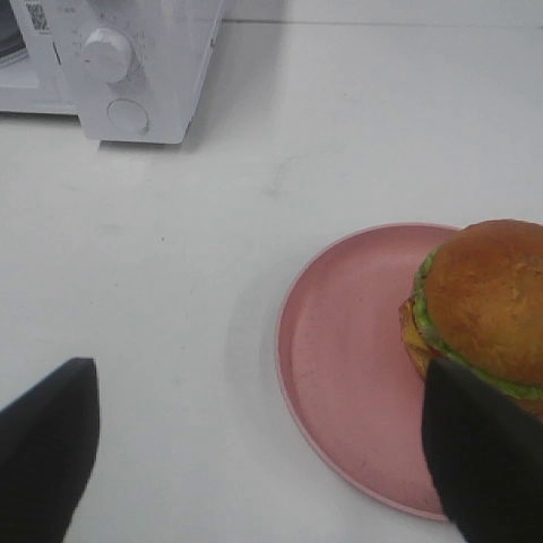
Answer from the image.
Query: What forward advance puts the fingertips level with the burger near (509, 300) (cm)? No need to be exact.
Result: about 16 centimeters
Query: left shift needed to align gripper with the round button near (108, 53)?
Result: yes
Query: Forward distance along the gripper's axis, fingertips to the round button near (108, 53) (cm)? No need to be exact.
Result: about 36 centimeters
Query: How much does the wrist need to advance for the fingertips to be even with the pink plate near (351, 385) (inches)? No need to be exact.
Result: about 8 inches
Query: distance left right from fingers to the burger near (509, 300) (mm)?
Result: right: 128 millimeters
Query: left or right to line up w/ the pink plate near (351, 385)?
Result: right
